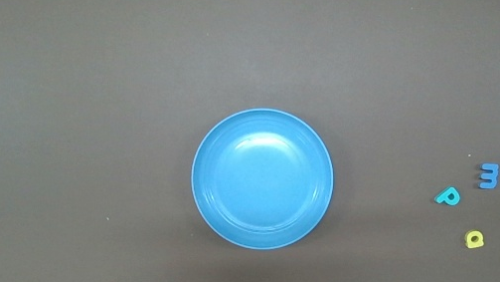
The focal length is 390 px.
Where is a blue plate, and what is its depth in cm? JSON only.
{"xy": [261, 167], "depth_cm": 55.3}
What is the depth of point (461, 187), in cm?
56.4
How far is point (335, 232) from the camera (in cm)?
57.1
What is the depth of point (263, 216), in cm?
55.9
